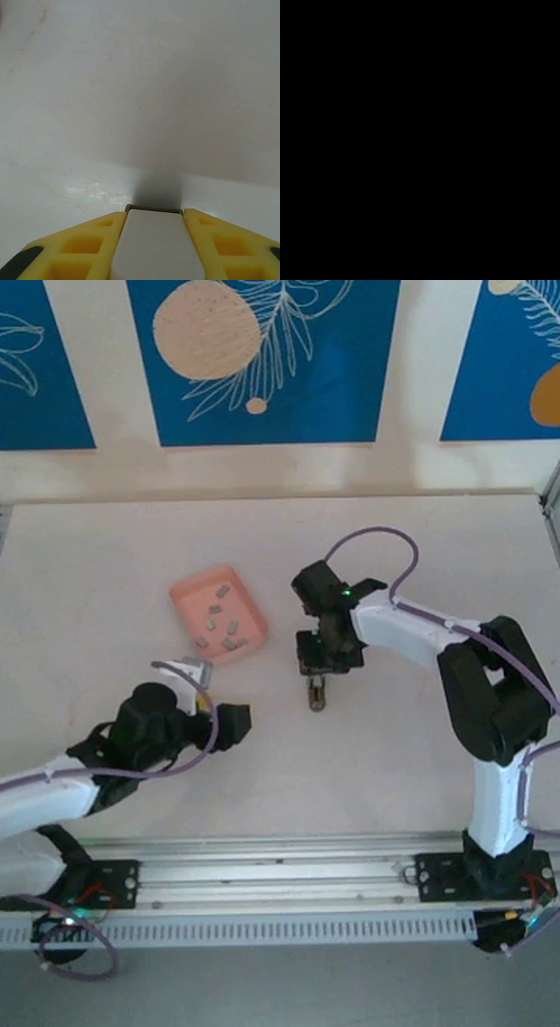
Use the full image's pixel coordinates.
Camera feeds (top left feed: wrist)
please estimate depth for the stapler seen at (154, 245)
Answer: 2.5 inches from the camera.
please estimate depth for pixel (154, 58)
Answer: 4.0 inches from the camera.
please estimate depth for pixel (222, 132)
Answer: 4.1 inches from the camera.
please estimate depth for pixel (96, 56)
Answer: 4.2 inches from the camera.
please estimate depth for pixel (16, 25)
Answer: 4.3 inches from the camera.
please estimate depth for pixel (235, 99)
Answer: 3.9 inches from the camera.
